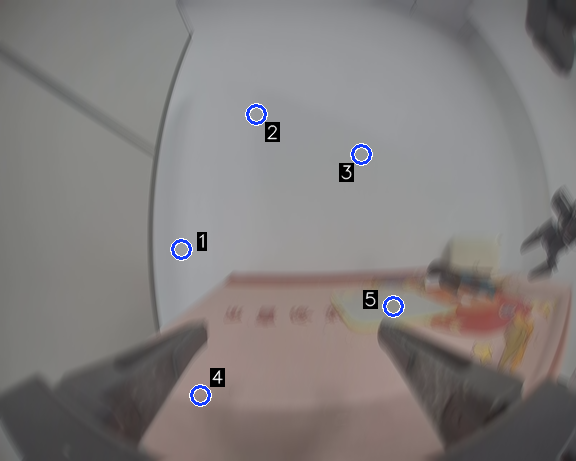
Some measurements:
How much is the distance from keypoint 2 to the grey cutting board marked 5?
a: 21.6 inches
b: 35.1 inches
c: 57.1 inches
b
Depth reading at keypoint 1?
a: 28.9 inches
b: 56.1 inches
a
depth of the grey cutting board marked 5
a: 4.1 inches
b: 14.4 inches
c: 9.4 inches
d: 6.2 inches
b
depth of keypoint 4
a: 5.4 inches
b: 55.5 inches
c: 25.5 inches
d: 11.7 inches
a
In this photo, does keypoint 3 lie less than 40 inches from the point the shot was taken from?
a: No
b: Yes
b
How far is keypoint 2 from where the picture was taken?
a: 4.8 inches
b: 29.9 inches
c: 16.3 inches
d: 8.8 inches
b
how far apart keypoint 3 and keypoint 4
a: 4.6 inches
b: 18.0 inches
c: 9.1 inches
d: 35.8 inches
d
